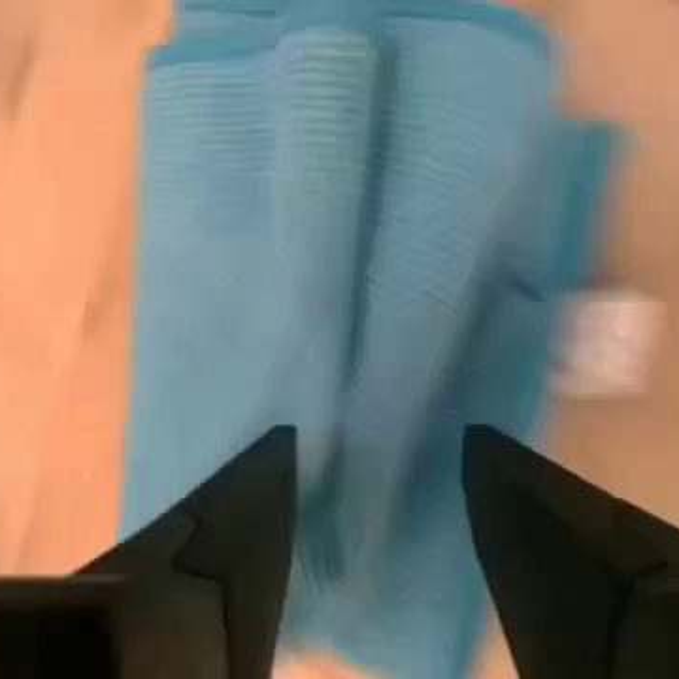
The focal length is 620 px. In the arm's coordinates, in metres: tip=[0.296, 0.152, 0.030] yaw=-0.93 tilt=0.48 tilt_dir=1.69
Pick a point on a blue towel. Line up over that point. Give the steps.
Blue towel: pixel (376, 178)
Spot straight below the gripper: (417, 428)
Gap right in the image: about -0.009 m
Gap up in the image: about 0.049 m
Image right, in the arm's axes = (cos(yaw), sin(yaw)) = (cos(-0.93), sin(-0.93)) = (0.598, -0.802)
Image up, in the arm's axes = (-sin(yaw), cos(yaw)) = (0.802, 0.598)
Move = gap right * image right + gap up * image up = -0.009 * (0.598, -0.802) + 0.049 * (0.802, 0.598) = (0.034, 0.037) m
Target = tip + move = (0.296, 0.152) + (0.034, 0.037) = (0.330, 0.189) m
Distance to move = sqrt(0.034^2 + 0.037^2) = 0.050 m
Lined up already (within 0.02 m)? 0.050 >= 0.02, so no
